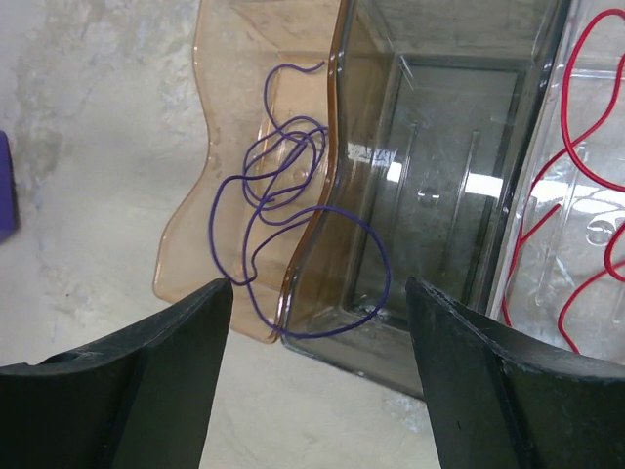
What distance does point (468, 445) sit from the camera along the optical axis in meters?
0.086

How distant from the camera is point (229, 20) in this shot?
20.2 centimetres

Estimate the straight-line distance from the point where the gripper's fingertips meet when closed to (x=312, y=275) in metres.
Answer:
0.033

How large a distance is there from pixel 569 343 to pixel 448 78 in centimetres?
14.5

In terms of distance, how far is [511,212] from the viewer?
0.153 metres

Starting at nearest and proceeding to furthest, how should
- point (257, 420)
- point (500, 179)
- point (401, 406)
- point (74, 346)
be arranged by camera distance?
point (500, 179)
point (401, 406)
point (257, 420)
point (74, 346)

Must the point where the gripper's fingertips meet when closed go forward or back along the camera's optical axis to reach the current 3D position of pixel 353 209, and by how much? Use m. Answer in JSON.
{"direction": "forward", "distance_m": 0.061}

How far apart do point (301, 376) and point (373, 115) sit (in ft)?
0.536

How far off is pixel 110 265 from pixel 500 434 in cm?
32.0

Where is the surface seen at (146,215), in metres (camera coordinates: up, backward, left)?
(0.019, -0.296, 0.134)

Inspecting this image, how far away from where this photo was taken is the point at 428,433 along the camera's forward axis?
0.212 meters

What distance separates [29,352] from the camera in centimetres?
36.4

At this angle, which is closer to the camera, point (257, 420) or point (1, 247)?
point (257, 420)

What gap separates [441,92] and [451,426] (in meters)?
0.167

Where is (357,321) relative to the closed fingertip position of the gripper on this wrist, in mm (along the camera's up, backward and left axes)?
(-28, -67, -23)

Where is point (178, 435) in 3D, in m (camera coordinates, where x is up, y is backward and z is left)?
(-0.048, -0.095, 0.035)

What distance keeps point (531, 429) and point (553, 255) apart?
14.7 cm

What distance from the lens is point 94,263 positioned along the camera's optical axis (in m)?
0.323

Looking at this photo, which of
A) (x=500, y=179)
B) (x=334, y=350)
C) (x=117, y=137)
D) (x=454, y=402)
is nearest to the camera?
(x=454, y=402)

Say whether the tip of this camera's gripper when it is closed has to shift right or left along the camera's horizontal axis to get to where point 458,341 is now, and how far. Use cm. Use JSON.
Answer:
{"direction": "right", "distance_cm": 3.5}

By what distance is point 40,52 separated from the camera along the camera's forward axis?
0.347 m

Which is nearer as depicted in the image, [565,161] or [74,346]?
[565,161]

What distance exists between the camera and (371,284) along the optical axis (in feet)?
0.728

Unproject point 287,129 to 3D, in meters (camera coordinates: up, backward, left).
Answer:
(0.070, -0.242, 0.021)

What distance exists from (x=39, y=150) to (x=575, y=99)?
417 millimetres

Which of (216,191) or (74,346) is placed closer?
(216,191)

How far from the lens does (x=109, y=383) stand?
64 mm
